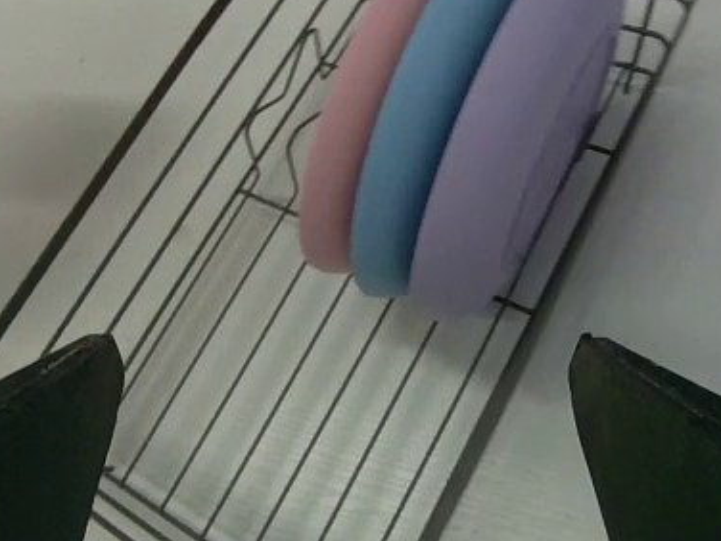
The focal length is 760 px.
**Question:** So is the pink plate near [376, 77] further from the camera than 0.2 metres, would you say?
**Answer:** Yes

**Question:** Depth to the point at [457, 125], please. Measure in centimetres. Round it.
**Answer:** 28 centimetres

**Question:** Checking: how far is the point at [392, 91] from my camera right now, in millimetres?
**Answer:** 285 millimetres

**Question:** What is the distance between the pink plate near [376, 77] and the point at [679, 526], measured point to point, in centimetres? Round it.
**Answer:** 22 centimetres

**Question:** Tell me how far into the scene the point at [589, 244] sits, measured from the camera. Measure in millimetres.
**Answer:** 441 millimetres

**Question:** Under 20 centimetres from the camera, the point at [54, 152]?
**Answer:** No

